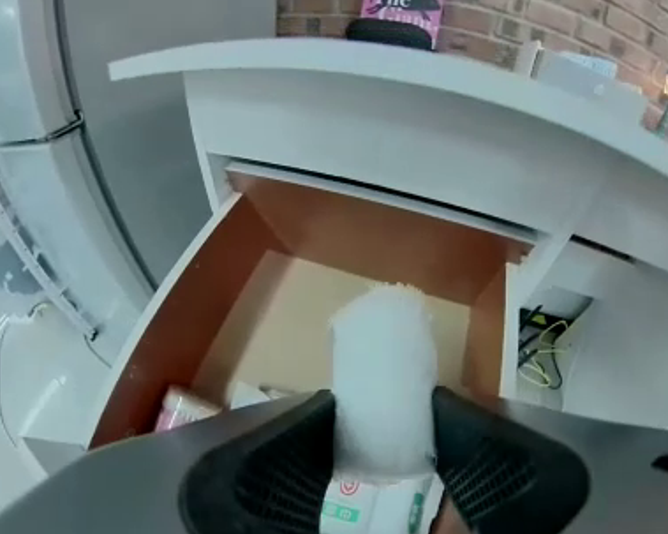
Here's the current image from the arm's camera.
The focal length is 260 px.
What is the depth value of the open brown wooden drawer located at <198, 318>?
Its depth is about 0.262 m.
